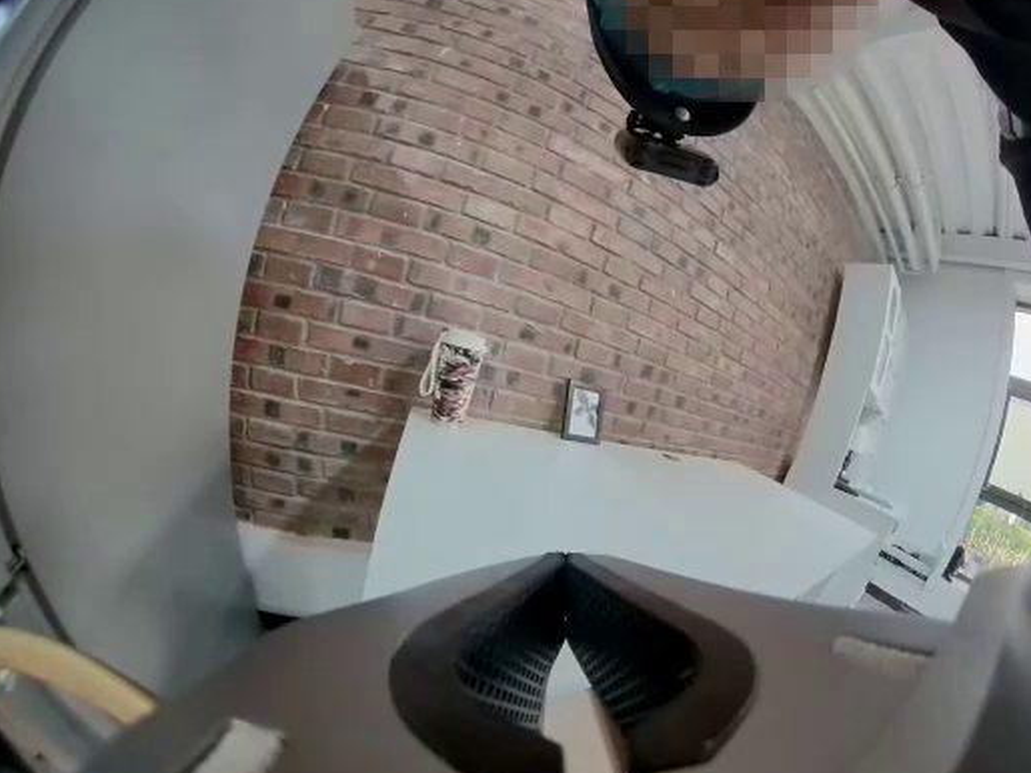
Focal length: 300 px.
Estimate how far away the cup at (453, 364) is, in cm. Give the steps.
Physical size ≈ 17.3 cm
Opposite edges: (436, 419), (465, 331)
Apparent size = sqrt((465 - 436)^2 + (419 - 331)^2) = 93 px
Depth = focal length * physical size / apparent size = 300 * 17.3 / 93 = 55.8 cm
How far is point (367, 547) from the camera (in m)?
0.667
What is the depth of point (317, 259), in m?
0.461
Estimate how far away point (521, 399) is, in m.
0.720
